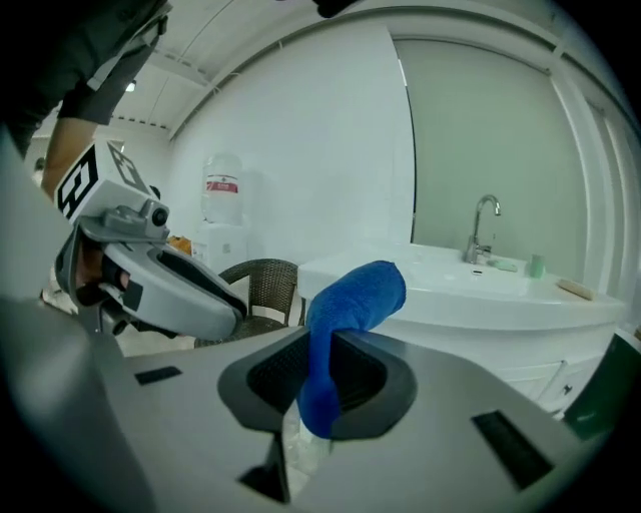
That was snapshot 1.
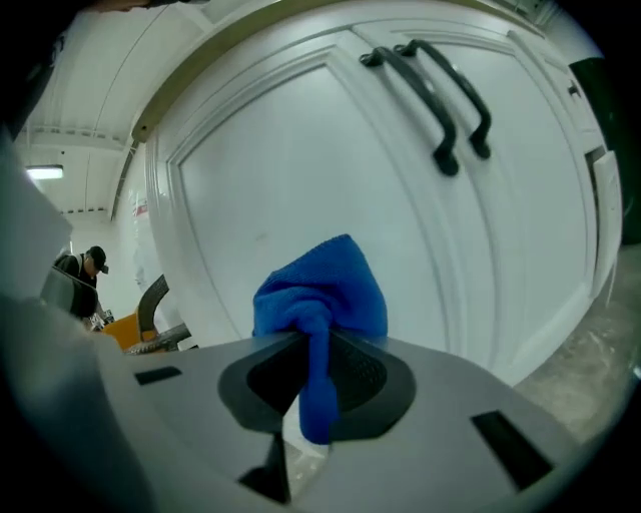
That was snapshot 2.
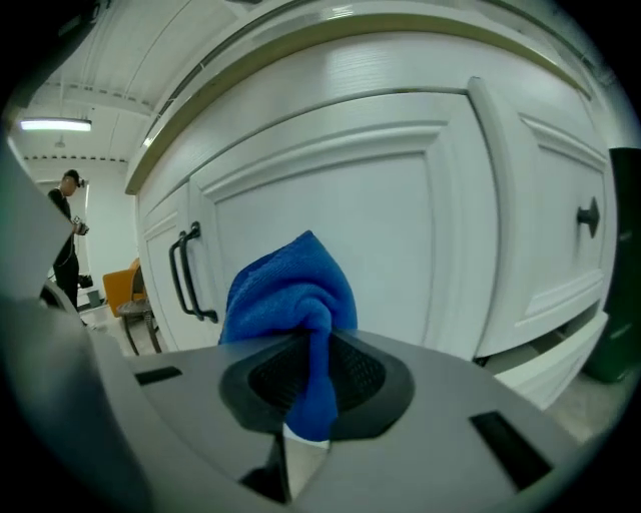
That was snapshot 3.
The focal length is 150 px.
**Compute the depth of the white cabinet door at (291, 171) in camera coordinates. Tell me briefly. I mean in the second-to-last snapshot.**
Looks like 3.9 in.

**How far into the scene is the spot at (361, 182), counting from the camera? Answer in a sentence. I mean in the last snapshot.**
It's about 3.7 in away.

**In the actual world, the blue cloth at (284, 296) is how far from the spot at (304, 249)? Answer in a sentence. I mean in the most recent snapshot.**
My estimate is 1.4 in.

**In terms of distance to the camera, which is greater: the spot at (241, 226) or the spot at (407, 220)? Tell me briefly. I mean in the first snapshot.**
The spot at (241, 226), by depth.

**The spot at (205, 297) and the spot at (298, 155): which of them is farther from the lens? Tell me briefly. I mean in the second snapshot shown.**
The spot at (205, 297), I'd say.

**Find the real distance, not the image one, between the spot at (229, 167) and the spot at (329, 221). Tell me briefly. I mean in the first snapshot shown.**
roughly 27.4 in

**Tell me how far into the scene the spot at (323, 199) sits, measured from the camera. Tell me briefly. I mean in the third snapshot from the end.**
About 29.5 in.

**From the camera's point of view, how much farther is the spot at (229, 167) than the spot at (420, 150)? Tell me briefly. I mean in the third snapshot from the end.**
Just about 4.7 in.

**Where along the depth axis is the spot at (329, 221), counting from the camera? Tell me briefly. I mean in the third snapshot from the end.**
Somewhere near 29.4 in.

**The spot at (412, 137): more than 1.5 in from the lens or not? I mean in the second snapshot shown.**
yes

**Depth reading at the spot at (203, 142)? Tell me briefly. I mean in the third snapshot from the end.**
47.7 in from the camera.

